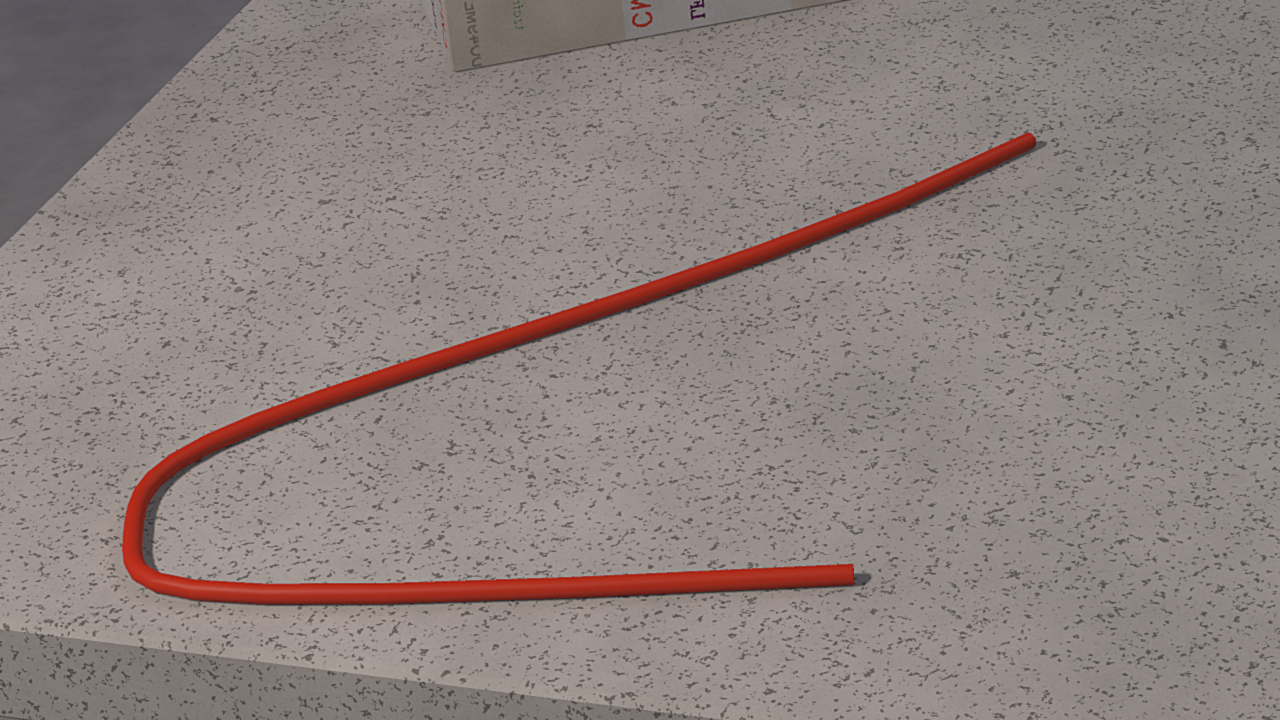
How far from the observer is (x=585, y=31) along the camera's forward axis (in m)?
1.067

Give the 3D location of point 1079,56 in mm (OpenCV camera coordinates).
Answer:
(132, -91, 1032)

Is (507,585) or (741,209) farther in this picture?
(741,209)

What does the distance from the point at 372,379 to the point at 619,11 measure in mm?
217

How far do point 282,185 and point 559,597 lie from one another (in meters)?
0.247

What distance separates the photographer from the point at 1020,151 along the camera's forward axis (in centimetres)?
97.7

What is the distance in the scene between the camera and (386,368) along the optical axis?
2.938 feet

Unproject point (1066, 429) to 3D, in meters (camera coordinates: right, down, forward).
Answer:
(0.105, 0.017, 0.847)

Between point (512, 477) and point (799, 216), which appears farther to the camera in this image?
point (799, 216)

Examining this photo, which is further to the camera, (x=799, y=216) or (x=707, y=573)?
(x=799, y=216)

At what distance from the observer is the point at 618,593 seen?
2.621 ft

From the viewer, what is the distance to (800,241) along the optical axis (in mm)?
940

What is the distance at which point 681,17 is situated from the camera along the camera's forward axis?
107.2 cm

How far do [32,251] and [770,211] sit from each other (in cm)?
21.2

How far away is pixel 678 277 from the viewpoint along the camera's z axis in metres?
0.925

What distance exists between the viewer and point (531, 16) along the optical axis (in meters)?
1.060

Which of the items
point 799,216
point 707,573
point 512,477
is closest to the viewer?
point 707,573

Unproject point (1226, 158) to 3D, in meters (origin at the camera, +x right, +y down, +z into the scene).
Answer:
(0.165, -0.057, 0.966)

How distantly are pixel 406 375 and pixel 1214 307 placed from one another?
0.211m

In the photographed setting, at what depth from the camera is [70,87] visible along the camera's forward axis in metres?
2.771

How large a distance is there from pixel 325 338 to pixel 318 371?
18 mm

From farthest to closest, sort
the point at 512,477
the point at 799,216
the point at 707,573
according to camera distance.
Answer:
the point at 799,216
the point at 512,477
the point at 707,573

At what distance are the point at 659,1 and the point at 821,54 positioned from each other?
55 millimetres
